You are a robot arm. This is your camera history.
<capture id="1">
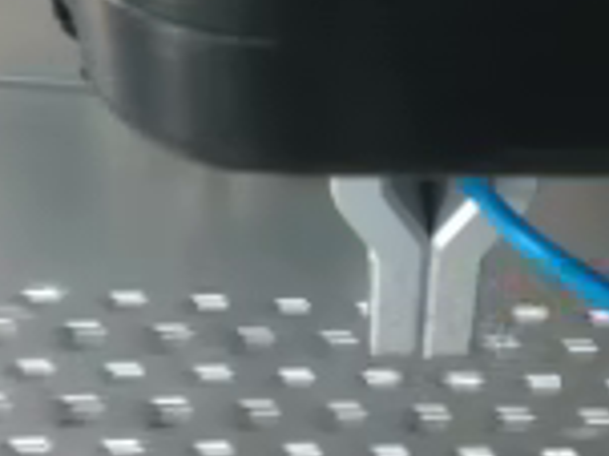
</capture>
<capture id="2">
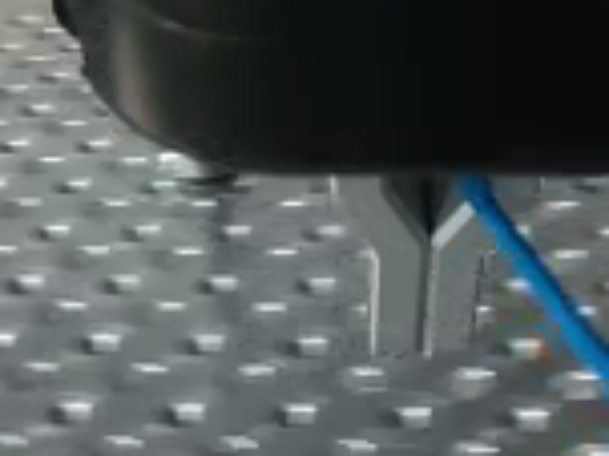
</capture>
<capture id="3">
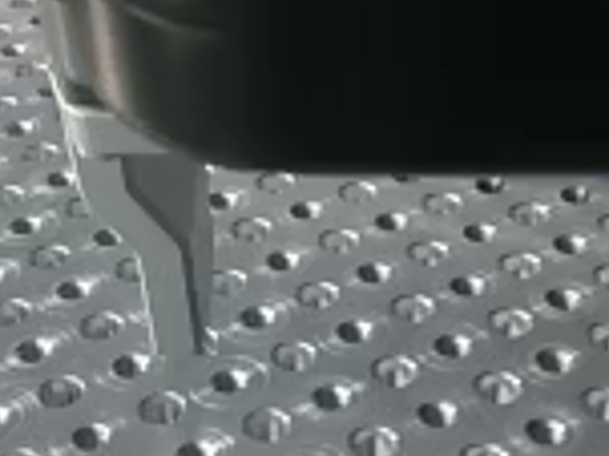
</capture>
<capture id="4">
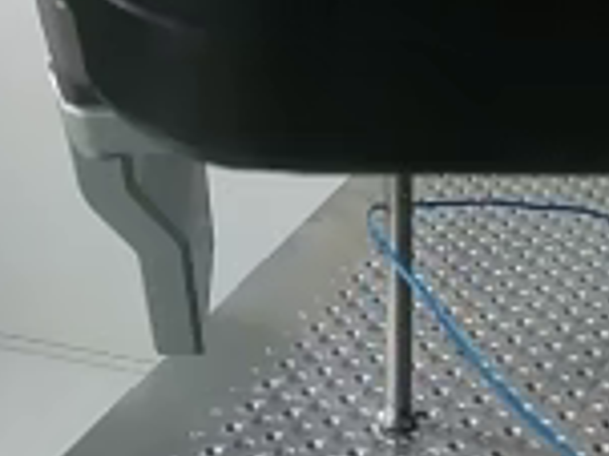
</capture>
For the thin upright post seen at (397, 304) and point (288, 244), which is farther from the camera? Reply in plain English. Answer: Point (288, 244) is the farther one.
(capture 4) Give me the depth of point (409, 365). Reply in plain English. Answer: About 538mm.
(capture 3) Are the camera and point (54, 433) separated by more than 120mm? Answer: Yes
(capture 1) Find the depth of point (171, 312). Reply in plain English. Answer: Point (171, 312) sits about 294mm away.
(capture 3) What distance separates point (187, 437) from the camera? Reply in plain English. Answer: About 220mm from the camera.
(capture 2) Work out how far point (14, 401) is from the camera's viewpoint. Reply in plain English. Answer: Estimated at 221mm.
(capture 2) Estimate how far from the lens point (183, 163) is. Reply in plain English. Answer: Point (183, 163) sits about 292mm away.
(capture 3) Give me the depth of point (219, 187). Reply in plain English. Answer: That's 288mm.
